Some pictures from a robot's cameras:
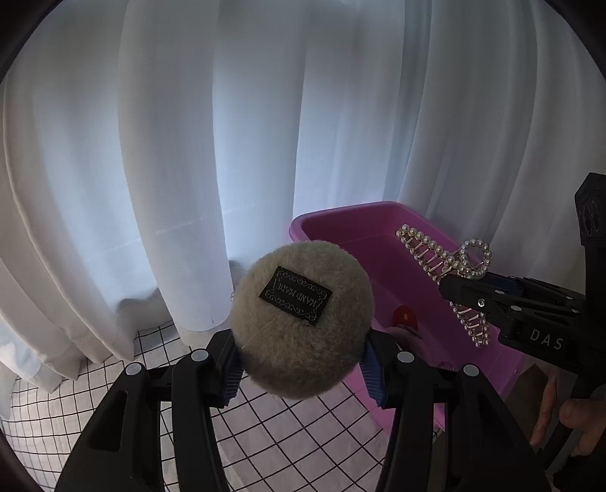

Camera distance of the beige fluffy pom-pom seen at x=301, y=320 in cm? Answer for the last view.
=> about 9 centimeters
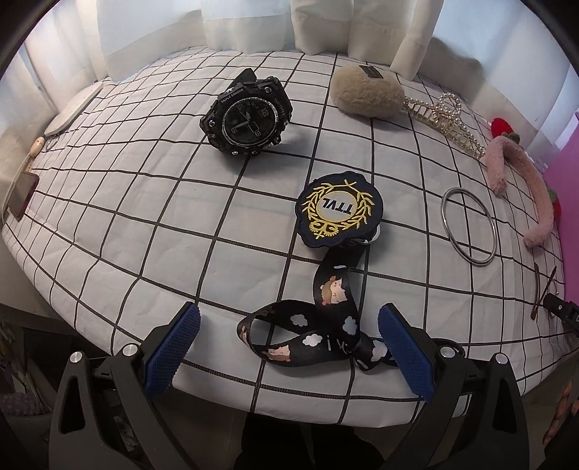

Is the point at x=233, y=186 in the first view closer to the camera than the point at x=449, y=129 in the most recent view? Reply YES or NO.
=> NO
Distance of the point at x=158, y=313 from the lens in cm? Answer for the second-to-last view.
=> about 36 centimeters
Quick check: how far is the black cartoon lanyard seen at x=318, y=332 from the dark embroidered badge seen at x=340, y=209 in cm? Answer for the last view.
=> about 7 centimeters
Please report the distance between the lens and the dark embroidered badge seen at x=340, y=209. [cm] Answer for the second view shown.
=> about 13 centimeters
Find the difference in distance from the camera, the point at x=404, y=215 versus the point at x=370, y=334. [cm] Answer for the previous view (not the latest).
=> about 33 centimeters
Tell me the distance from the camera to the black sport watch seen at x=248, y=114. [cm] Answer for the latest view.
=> about 13 centimeters
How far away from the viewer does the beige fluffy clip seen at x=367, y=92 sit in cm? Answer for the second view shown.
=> about 15 centimeters
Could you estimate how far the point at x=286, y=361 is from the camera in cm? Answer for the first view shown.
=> about 8 centimeters
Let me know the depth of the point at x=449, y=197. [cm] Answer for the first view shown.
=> about 46 centimeters
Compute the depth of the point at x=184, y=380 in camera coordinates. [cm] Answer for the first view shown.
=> about 6 centimeters
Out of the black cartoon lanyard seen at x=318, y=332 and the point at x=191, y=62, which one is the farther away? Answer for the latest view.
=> the point at x=191, y=62
